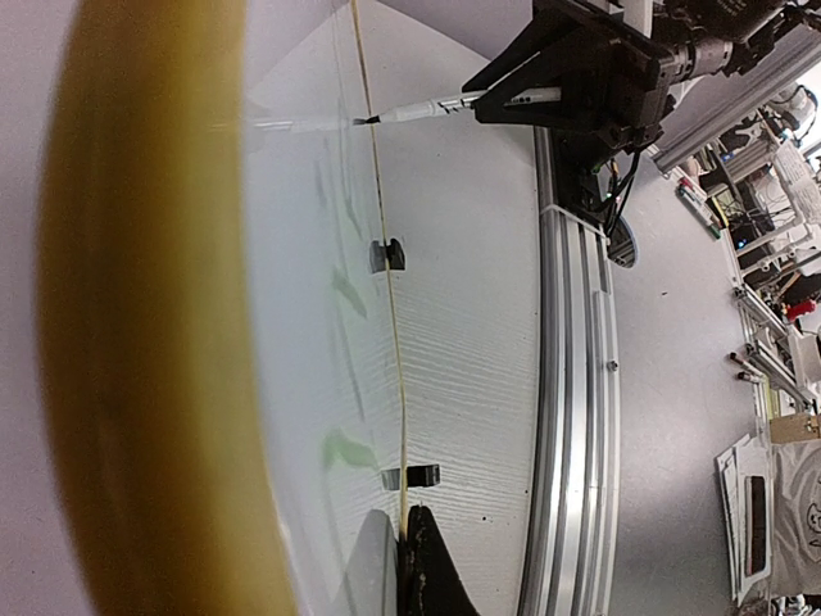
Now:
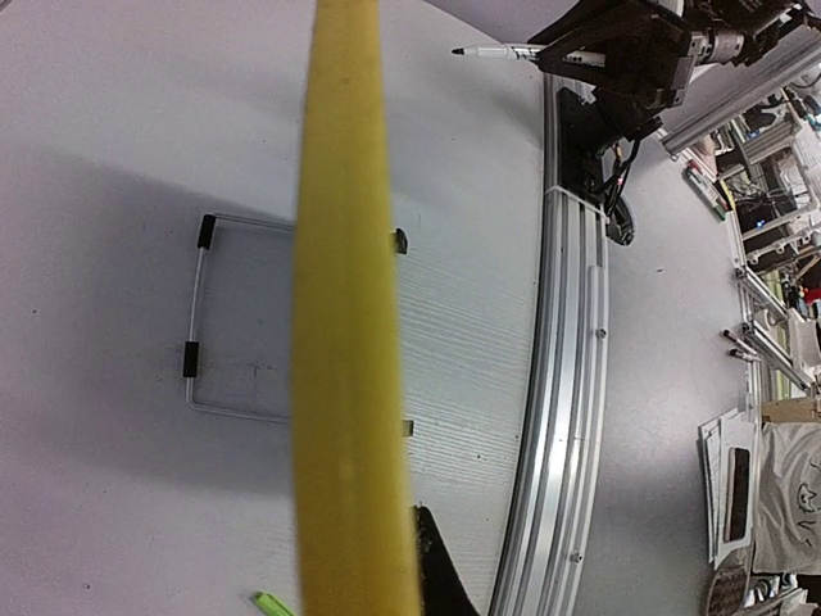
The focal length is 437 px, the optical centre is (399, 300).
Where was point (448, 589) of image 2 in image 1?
on the gripper
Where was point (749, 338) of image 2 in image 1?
[754, 358]
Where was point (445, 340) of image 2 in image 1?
[440, 384]
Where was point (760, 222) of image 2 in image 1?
[741, 242]
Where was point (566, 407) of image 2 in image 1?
[580, 453]
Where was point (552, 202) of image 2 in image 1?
[549, 223]
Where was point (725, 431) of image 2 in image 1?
[740, 460]
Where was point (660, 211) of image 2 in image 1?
[658, 230]
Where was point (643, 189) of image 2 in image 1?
[640, 208]
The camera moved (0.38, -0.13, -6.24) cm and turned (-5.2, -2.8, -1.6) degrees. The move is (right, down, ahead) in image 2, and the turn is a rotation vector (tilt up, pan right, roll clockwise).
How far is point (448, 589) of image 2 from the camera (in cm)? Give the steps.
Same point in image 1: it moves with the camera, so can't triangulate
Depth ≈ 6.1 cm
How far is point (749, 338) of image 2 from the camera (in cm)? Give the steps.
Same point in image 1: (754, 358)
Lens distortion: too large to triangulate
Depth ≈ 62.9 cm
